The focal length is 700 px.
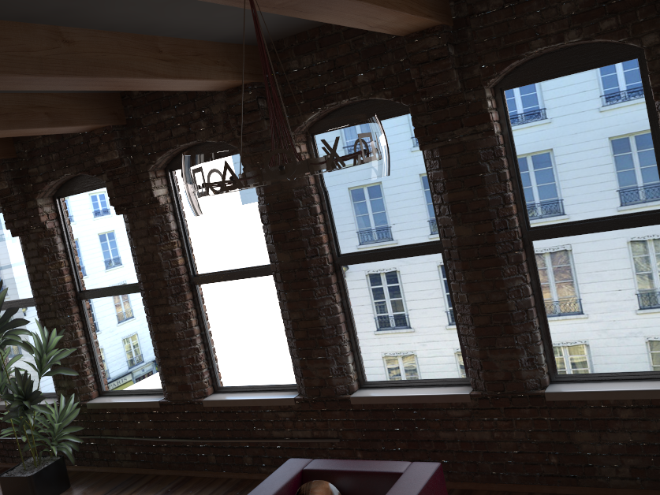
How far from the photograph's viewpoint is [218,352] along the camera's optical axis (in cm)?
613

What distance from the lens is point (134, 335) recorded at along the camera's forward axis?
659 cm

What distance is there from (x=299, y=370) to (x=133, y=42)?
2796 millimetres

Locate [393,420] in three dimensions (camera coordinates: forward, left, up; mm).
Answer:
(5198, -470, -1270)

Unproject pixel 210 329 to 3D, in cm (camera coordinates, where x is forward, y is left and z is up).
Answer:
(613, 104, -71)

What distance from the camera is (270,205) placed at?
5368mm

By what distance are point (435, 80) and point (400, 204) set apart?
3.36 feet

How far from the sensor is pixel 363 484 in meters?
4.21

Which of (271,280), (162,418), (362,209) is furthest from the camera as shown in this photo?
(162,418)

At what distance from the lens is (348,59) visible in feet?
15.6

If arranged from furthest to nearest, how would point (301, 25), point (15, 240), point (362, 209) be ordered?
1. point (15, 240)
2. point (362, 209)
3. point (301, 25)

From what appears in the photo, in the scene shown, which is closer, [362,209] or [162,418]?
[362,209]

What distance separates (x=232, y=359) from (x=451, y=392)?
79.8 inches

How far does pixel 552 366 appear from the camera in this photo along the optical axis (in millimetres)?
4695

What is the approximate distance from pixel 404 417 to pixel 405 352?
46 centimetres

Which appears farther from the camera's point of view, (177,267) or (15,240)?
(15,240)

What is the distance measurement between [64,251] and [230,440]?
8.16ft

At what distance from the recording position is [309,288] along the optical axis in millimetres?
5333

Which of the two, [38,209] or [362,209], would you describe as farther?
[38,209]

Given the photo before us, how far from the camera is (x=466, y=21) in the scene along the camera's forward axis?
4.33 m

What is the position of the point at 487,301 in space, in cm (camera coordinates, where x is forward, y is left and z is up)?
(467, -105, -36)

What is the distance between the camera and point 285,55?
16.4 feet

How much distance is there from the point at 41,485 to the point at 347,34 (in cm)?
476
